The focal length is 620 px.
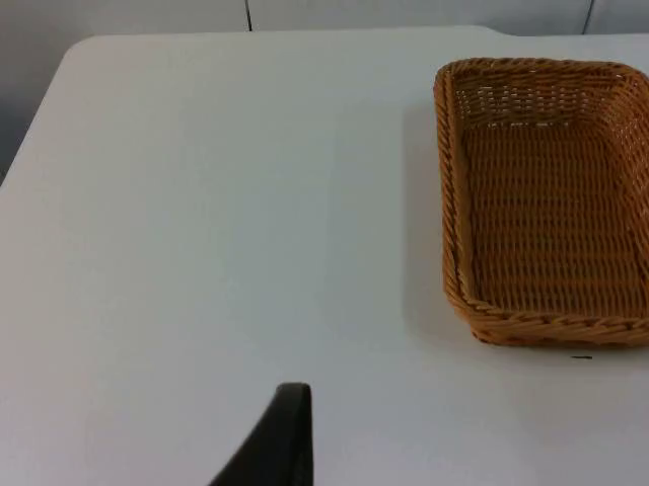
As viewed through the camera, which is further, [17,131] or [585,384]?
[17,131]

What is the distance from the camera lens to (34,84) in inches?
31.02

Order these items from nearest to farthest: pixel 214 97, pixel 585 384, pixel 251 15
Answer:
1. pixel 585 384
2. pixel 214 97
3. pixel 251 15

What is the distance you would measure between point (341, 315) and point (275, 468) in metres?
0.352

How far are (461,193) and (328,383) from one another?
0.602 ft

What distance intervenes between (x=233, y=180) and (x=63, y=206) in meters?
0.151

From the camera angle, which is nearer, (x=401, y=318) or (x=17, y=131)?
(x=401, y=318)

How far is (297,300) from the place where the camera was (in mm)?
482

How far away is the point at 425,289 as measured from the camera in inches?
19.10

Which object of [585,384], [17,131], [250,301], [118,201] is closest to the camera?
[585,384]

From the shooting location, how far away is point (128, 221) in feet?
1.775

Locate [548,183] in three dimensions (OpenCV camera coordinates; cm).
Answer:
(18.9, -6.1, 53.8)

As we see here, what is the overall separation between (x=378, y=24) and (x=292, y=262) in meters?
0.368

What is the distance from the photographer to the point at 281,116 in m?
0.631

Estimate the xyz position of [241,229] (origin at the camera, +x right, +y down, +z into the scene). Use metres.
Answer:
(-0.074, -0.021, 0.531)

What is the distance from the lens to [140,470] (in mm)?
398

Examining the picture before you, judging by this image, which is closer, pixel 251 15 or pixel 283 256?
pixel 283 256

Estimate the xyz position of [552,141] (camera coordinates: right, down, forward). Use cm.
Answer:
(20.5, -10.4, 57.5)

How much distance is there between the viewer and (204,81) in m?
0.674

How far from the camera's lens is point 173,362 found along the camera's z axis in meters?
0.449

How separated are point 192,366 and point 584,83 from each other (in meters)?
0.417

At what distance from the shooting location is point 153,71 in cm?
68.8

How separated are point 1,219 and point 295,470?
0.504 metres
